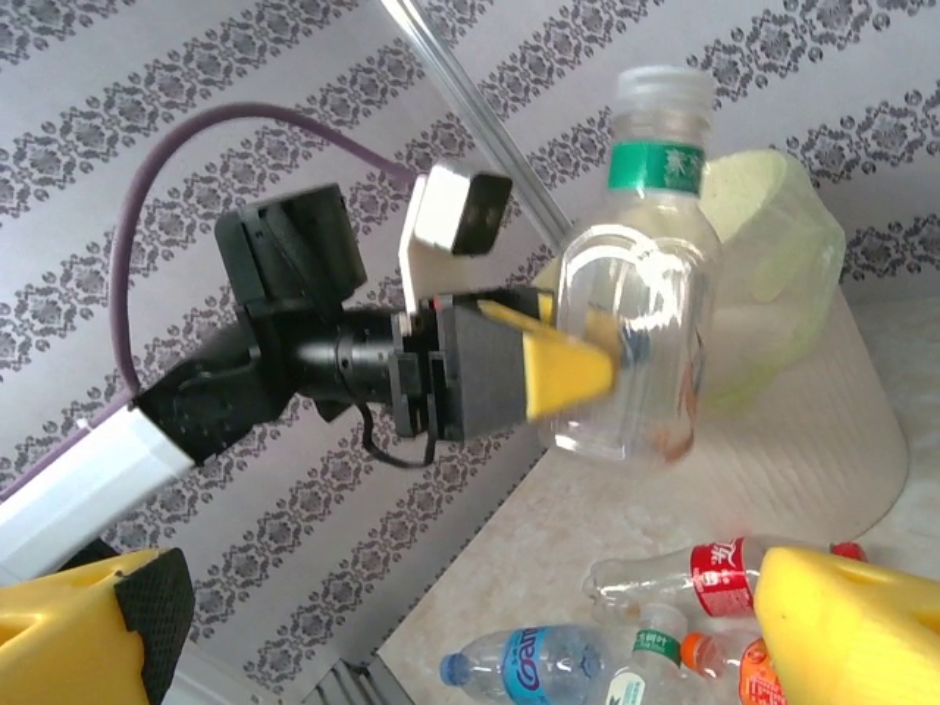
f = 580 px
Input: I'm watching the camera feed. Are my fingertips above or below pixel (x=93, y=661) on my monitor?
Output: Above.
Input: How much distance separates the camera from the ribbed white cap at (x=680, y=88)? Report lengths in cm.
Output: About 22.2 centimetres.
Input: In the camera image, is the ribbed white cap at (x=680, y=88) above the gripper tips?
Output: Yes.
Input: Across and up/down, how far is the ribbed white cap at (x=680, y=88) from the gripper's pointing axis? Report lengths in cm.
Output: 8.1 centimetres to the right; 7.0 centimetres up.
